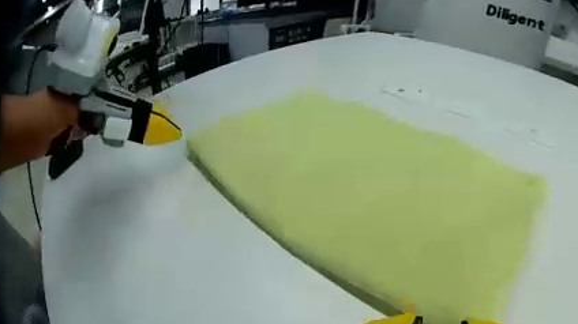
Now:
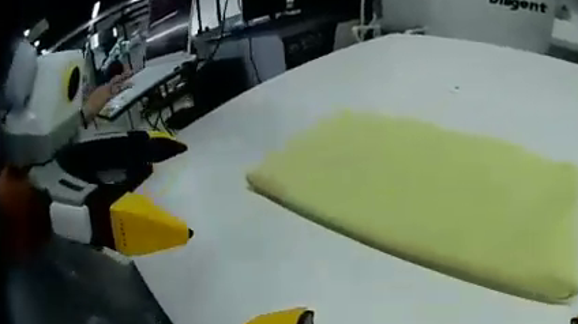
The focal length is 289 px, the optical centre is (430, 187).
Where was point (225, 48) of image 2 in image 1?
[214, 32]
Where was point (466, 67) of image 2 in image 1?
[428, 69]
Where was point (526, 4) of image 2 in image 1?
[524, 20]
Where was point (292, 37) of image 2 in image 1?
[280, 28]
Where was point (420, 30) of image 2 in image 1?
[410, 34]
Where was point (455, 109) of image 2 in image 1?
[385, 112]
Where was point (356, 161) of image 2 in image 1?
[228, 166]
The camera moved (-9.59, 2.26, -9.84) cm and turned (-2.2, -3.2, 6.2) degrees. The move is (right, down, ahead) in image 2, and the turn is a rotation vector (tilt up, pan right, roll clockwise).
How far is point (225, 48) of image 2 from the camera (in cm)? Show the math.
In image 1: (214, 32)
Lens distortion: too large to triangulate
Estimated depth ≈ 188.1 cm
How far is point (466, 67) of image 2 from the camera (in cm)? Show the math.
In image 1: (428, 69)
Lens distortion: too large to triangulate
Estimated depth ≈ 70.1 cm
